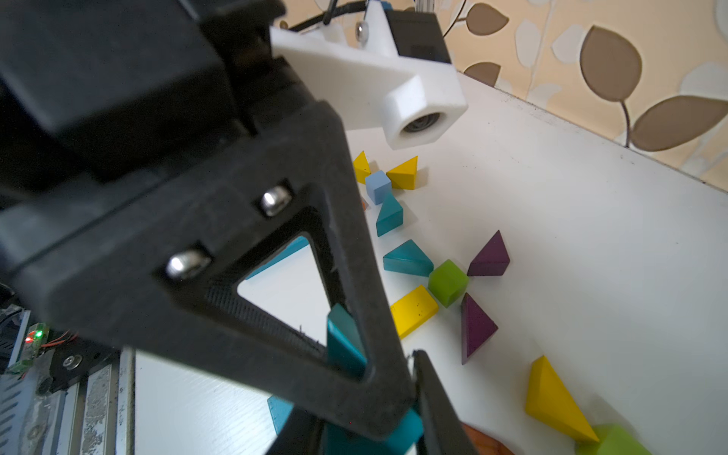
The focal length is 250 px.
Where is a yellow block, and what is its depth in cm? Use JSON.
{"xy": [552, 406], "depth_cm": 20.0}
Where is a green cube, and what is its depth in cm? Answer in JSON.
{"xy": [448, 280], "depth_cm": 26.8}
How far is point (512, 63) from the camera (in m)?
0.51
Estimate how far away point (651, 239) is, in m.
0.30
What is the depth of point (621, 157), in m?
0.39
